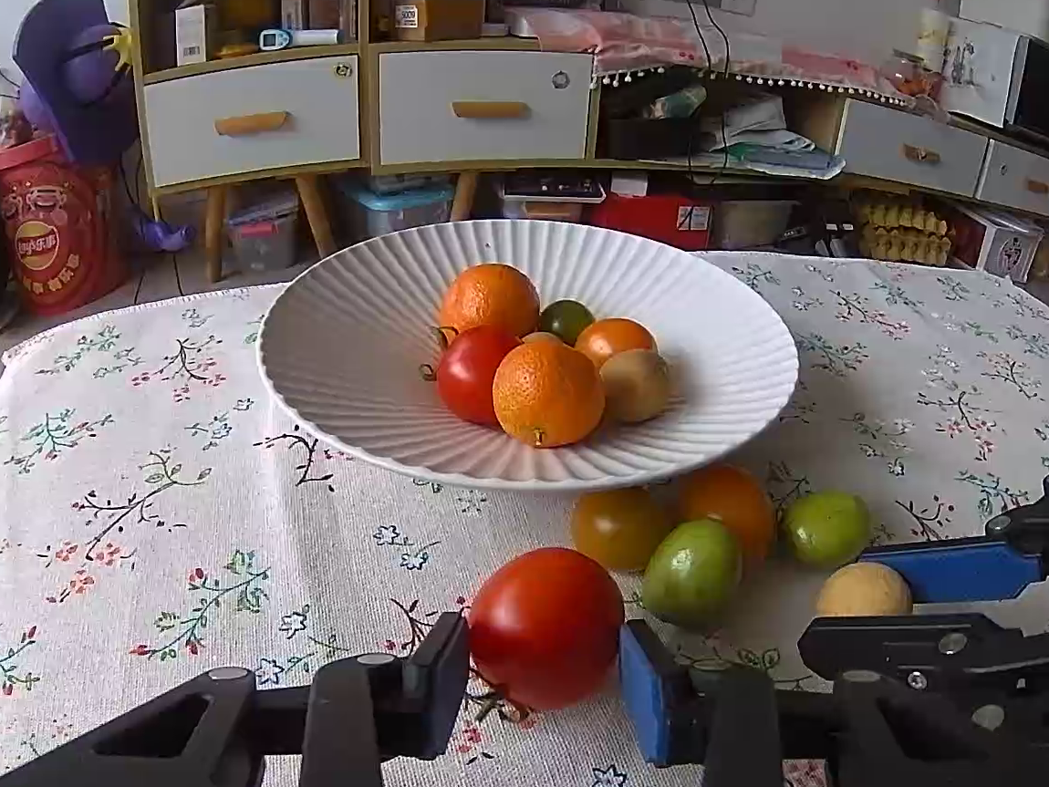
Question: If you rotated the image a half turn, which side of the red drum would the green fruit at <825, 527> be on, left or right?
Answer: left

Question: Printing this photo line by line beginning at the top, would the green fruit at <825, 527> start printing earlier than the red drum?
Answer: no

Question: If a printer prints this photo starting from its top edge, which of the tan round fruit at <865, 591> or the red drum gets printed first?
Answer: the red drum

Question: If I crop a thin strip at a time from the left side, which of the dark orange tomato at <620, 527> or the green fruit at <825, 527> stays in the picture longer?
Answer: the green fruit

Question: To touch the tan round fruit at <865, 591>, would the camera have to travel farther than the red drum is from it?
Answer: no

Question: From the camera's view, which side of the red drum should you push, left or right, to slide it away from the tan round fruit at <865, 591>?
Answer: right

